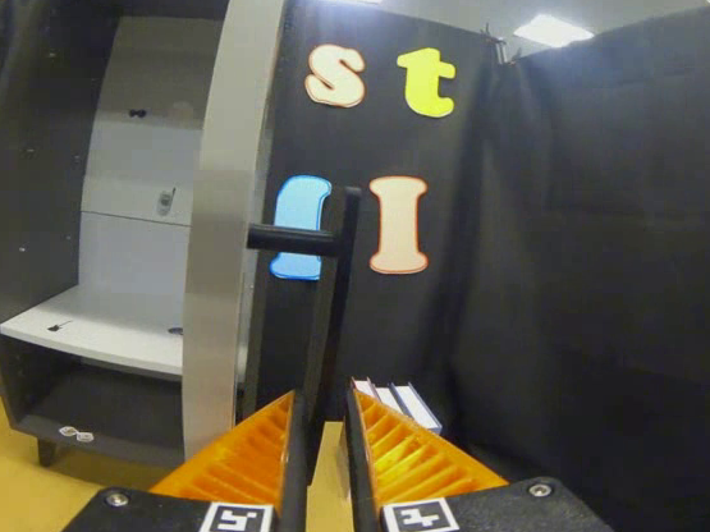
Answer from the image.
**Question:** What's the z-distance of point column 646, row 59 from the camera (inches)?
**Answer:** Around 25.7 in.

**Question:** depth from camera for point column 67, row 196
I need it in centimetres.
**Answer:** It's about 59.8 cm away.

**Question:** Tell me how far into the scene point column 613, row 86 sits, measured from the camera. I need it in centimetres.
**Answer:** Approximately 73.5 cm.

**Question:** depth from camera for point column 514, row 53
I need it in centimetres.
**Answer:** I'd estimate 101.9 cm.

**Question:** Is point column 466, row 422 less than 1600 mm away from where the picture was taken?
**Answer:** Yes.

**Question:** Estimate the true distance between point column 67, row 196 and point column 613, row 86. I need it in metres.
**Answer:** roughly 1.154 m

